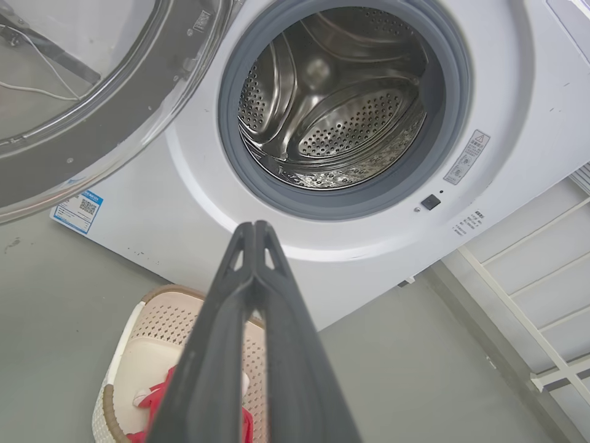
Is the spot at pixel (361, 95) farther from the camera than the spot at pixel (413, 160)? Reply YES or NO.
YES
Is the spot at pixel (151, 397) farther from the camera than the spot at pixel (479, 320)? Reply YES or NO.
NO
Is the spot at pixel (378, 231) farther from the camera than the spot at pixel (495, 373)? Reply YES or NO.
NO
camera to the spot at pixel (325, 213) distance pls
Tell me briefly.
Somewhere near 540mm.
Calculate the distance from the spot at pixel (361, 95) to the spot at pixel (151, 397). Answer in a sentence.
It's about 785mm.
